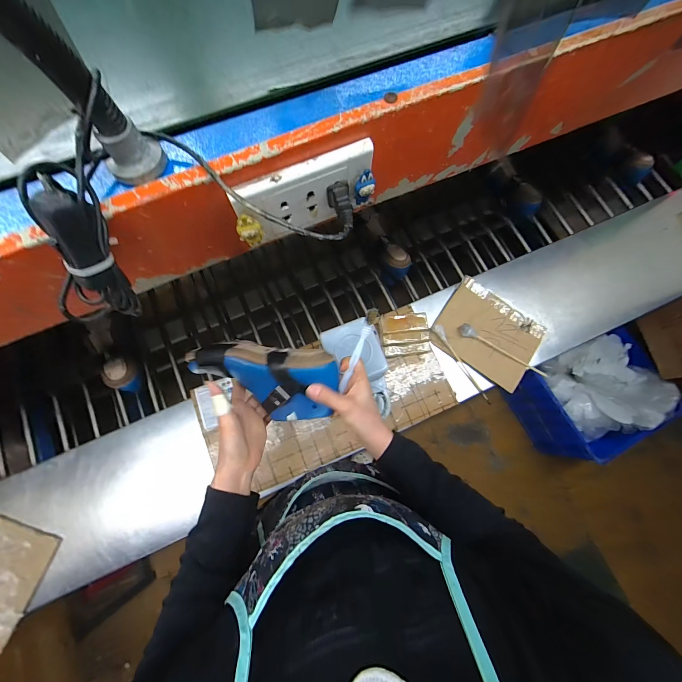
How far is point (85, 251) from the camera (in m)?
0.184
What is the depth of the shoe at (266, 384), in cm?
41.6
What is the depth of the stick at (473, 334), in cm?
64.3
